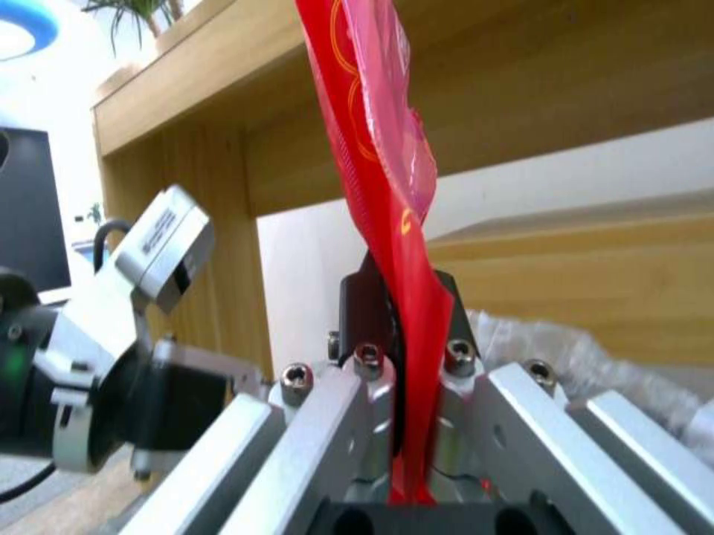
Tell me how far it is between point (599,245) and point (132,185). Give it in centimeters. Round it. 89
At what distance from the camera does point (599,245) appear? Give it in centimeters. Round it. 30
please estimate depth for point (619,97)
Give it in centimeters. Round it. 52
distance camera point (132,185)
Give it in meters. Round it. 0.81
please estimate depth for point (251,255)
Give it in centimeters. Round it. 106
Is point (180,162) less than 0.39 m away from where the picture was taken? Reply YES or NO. NO
